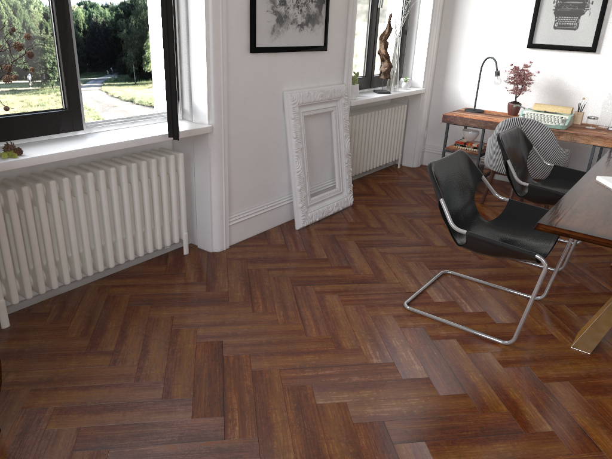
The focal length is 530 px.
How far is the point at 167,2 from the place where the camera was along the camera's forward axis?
8.50 feet

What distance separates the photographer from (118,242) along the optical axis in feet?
10.6

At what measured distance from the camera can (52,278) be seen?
2.93 m

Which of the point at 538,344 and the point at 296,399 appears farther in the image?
the point at 538,344

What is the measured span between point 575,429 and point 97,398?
207cm

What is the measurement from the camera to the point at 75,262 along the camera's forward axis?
3.03 metres

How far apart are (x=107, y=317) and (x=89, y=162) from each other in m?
0.98

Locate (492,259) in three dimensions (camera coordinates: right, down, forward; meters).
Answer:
(1.36, 0.13, 3.88)

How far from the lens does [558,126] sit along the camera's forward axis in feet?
15.5

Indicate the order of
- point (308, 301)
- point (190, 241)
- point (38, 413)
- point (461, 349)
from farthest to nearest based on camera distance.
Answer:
point (190, 241)
point (308, 301)
point (461, 349)
point (38, 413)

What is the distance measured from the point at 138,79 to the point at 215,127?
12.8 feet

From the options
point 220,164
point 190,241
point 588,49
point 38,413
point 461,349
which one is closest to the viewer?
point 38,413

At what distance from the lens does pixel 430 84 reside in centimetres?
595

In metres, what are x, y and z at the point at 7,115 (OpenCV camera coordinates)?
(-1.50, -0.63, 2.67)

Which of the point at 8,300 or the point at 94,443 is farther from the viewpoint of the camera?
the point at 8,300

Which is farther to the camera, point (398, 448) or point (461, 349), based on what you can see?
point (461, 349)

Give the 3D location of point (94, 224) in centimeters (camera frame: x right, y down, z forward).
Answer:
(-122, -10, 306)

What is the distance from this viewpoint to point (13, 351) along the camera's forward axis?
102 inches

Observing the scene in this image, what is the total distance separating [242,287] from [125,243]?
785mm

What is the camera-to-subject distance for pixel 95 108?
21.0ft

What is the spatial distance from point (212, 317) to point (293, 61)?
80.8 inches

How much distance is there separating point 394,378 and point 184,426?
39.1 inches

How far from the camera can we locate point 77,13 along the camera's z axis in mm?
5918
